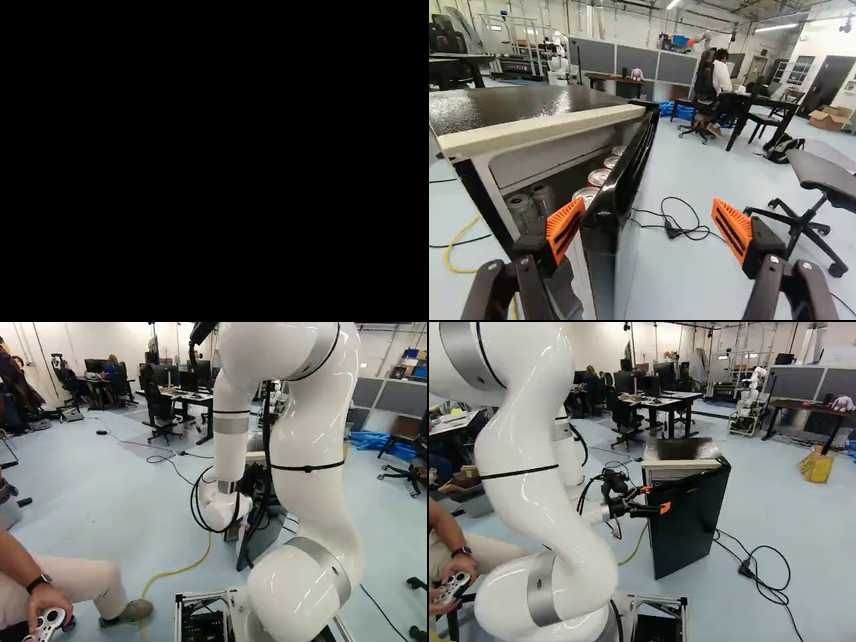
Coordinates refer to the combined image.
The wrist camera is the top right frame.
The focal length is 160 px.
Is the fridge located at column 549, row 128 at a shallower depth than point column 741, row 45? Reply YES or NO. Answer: YES
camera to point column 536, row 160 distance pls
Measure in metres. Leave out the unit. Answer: 0.36
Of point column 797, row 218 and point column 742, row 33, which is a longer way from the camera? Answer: point column 742, row 33
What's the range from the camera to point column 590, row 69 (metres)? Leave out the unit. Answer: 3.05
